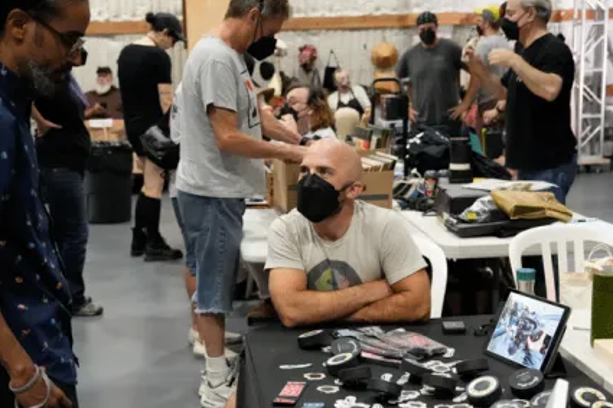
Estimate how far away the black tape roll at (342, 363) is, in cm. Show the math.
Opposite edges: (326, 369), (357, 353)
Physical span ~ 8.1 cm
Apparent span = sqrt((357 - 326)**2 + (369 - 353)**2) = 35 px
Focal length ~ 950 px
Distance from the camera = focal length * physical span / apparent span = 950 * 8.1 / 35 = 219.9 cm
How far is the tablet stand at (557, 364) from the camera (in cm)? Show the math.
Opposite edges: (557, 352), (556, 378)
Physical span ~ 5.8 cm
Apparent span = sqrt((557 - 556)**2 + (378 - 352)**2) = 26 px
Distance from the camera = focal length * physical span / apparent span = 950 * 5.8 / 26 = 211.9 cm
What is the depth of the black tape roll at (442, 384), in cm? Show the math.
Opposite edges: (422, 382), (456, 386)
Physical span ~ 7.4 cm
Apparent span = sqrt((456 - 422)**2 + (386 - 382)**2) = 34 px
Distance from the camera = focal length * physical span / apparent span = 950 * 7.4 / 34 = 206.8 cm
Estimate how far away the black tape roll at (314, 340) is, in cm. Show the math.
Opposite edges: (297, 342), (330, 337)
Physical span ~ 8.6 cm
Apparent span = sqrt((330 - 297)**2 + (342 - 337)**2) = 33 px
Distance from the camera = focal length * physical span / apparent span = 950 * 8.6 / 33 = 247.6 cm
